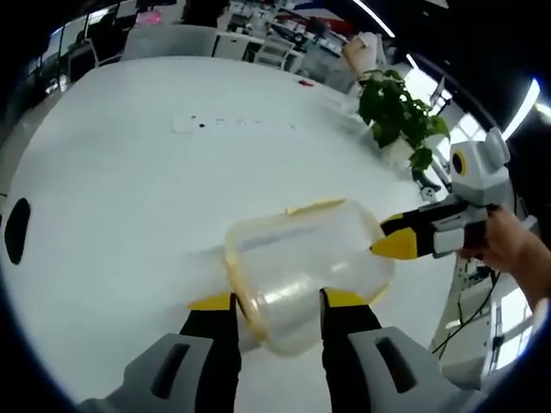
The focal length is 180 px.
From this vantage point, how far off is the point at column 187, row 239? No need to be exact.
0.17 metres
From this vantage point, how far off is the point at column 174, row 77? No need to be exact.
0.36 metres
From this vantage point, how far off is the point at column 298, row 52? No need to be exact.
2.02 metres
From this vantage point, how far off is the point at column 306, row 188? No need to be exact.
0.30 metres
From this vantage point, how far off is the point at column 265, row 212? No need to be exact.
0.24 metres
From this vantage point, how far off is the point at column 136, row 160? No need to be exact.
0.19 metres
